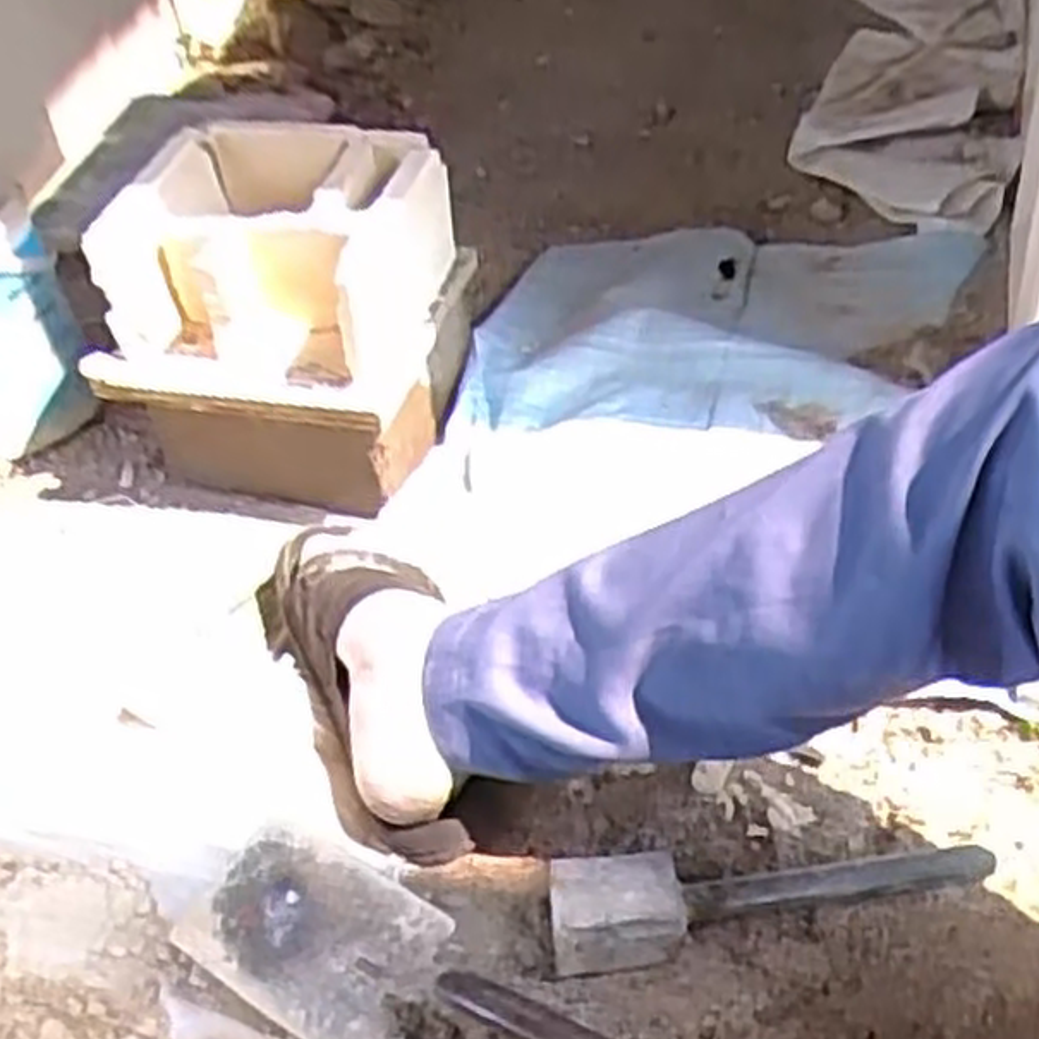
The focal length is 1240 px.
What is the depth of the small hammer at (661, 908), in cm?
72.7
